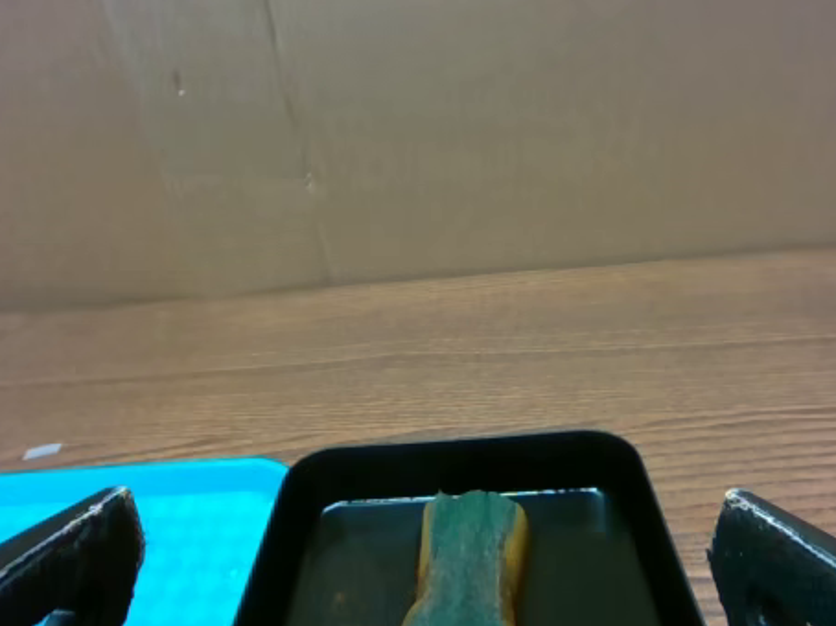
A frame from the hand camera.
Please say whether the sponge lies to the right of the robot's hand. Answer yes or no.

yes

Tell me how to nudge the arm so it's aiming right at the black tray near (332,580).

0.048 metres to the left, 0.187 metres down

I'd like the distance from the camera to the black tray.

~0.307 metres

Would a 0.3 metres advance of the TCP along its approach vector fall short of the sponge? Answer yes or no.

no

